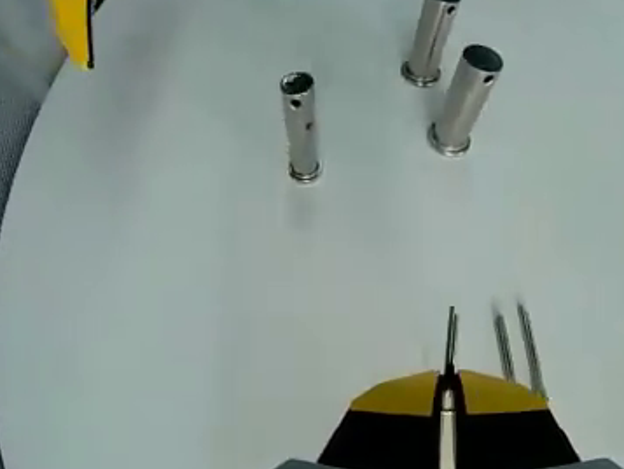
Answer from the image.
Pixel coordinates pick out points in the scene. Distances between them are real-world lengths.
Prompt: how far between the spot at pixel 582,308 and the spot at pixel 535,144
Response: Looks like 4.2 inches.

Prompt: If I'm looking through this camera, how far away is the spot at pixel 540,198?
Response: 7.1 inches or so.

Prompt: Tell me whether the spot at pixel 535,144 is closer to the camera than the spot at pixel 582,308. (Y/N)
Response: N

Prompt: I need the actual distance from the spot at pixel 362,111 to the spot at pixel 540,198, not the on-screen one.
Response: That's roughly 4.6 inches.

